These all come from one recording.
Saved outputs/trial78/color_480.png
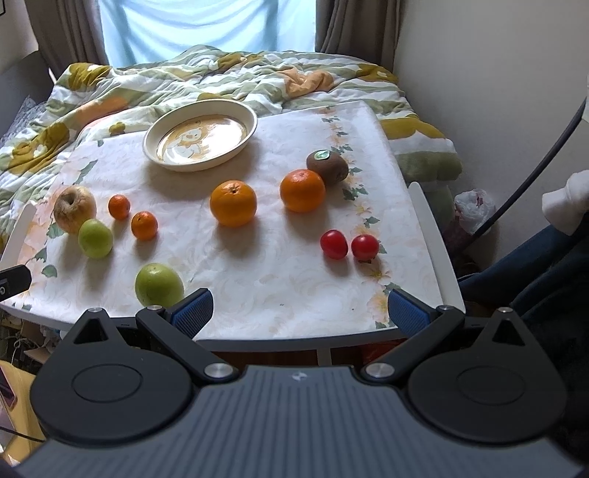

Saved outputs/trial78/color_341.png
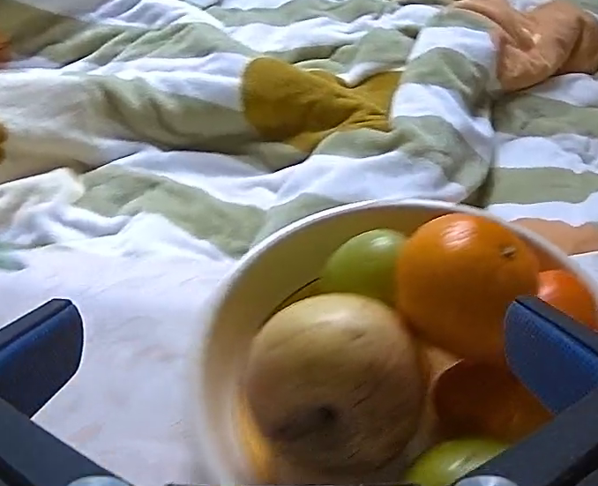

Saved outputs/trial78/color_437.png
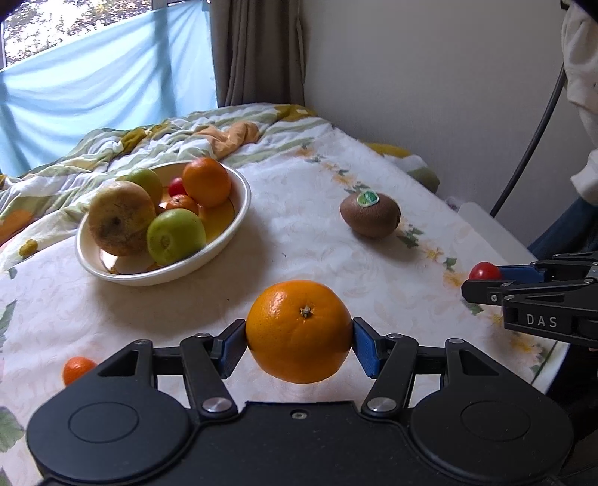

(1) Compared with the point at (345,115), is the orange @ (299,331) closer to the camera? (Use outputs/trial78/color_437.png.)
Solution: yes
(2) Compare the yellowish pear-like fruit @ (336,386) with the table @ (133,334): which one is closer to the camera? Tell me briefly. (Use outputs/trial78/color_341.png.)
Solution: the yellowish pear-like fruit
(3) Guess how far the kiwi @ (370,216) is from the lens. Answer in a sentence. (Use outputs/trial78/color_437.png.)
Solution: The depth is 249 mm.
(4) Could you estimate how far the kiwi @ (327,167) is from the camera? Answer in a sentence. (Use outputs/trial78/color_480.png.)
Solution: I'd estimate 346 mm.
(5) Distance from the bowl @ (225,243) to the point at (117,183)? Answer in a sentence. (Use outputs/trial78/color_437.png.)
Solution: It's about 118 mm.
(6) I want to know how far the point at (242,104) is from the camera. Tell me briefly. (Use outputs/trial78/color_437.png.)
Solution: Estimated at 1214 mm.
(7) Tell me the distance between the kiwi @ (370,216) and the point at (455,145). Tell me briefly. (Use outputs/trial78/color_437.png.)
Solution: Somewhere around 649 mm.
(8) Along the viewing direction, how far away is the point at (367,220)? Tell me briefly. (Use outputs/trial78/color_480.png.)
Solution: 340 mm or so.
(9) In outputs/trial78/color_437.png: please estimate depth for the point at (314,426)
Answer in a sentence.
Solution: I'd say 55 mm.
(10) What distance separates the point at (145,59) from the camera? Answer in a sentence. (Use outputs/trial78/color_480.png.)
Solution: That's 1240 mm.
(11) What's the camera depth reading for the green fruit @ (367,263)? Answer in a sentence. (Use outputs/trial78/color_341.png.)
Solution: I'd estimate 274 mm.
